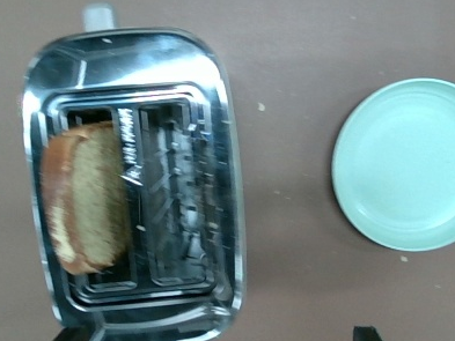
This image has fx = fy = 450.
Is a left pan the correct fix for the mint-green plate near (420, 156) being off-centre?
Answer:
no
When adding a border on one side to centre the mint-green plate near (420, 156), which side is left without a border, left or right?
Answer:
left
